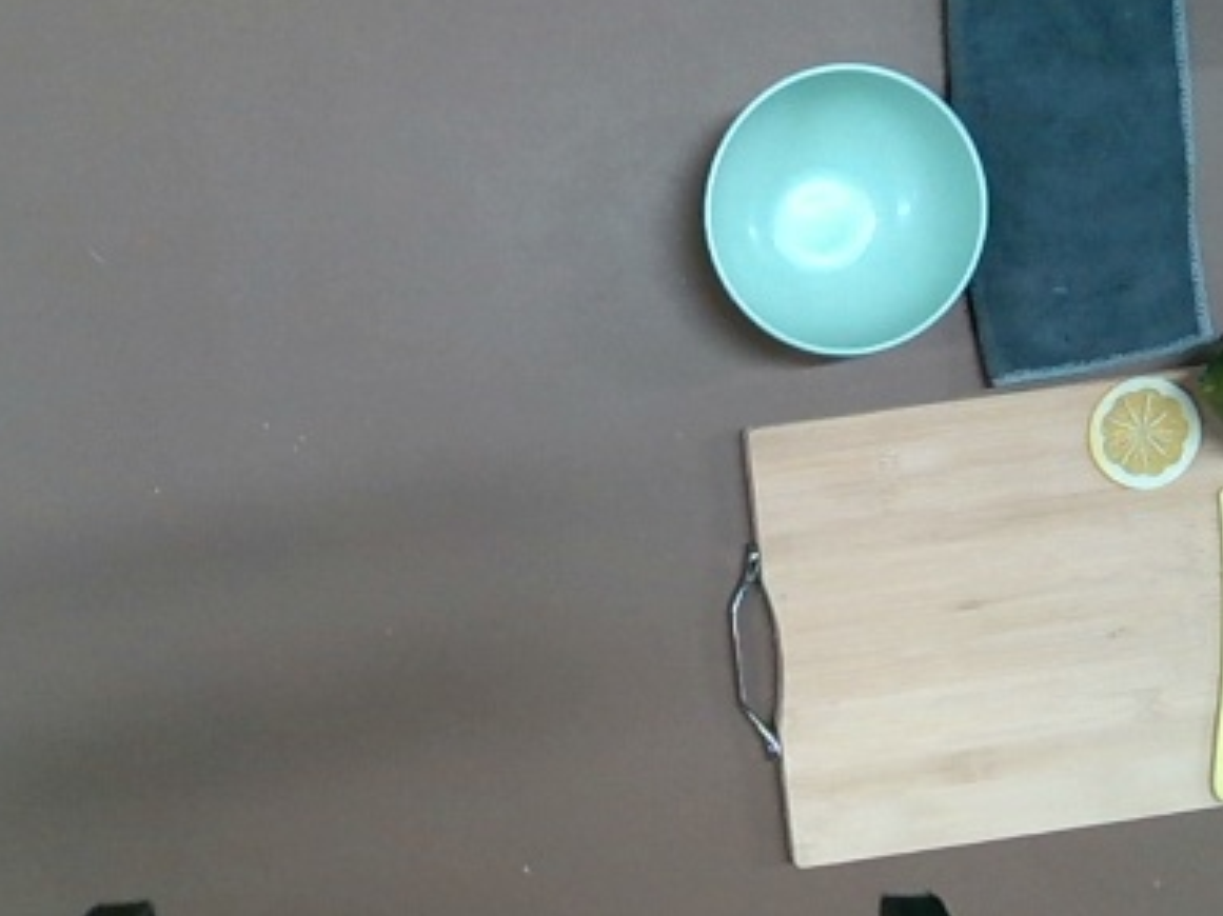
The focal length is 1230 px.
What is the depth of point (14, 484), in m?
0.61
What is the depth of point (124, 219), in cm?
59.6
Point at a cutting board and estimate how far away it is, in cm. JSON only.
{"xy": [993, 617], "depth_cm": 63.4}
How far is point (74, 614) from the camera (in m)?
0.62
